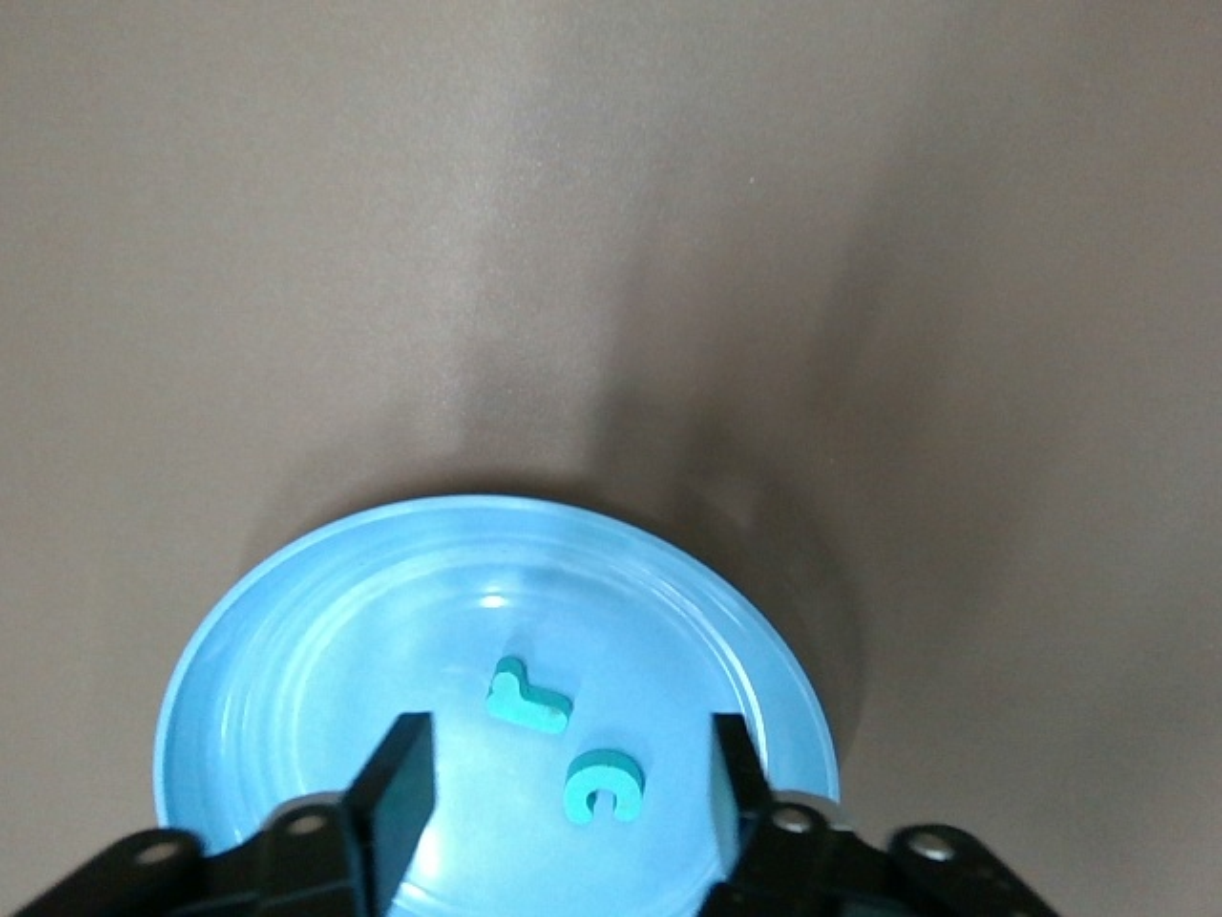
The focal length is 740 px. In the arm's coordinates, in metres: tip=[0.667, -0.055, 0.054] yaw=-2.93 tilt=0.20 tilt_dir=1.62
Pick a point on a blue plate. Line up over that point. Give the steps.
Blue plate: pixel (569, 650)
Where the gripper would land: (586, 631)
Gap right in the picture ~ -0.005 m
Gap up in the picture ~ -0.006 m
Picture right, in the arm's axes = (cos(yaw), sin(yaw)) = (cos(-2.93), sin(-2.93)) = (-0.978, -0.210)
Picture up, in the arm's axes = (-sin(yaw), cos(yaw)) = (0.210, -0.978)
Move = gap right * picture right + gap up * picture up = -0.005 * (-0.978, -0.210) + (-0.006) * (0.210, -0.978) = (0.004, 0.007) m
Target = tip + move = (0.667, -0.055) + (0.004, 0.007) = (0.671, -0.048) m
Distance to move = sqrt(0.004**2 + 0.007**2) = 0.008 m
Lined up to begin with (within 0.02 m)? 0.008 < 0.02, so yes
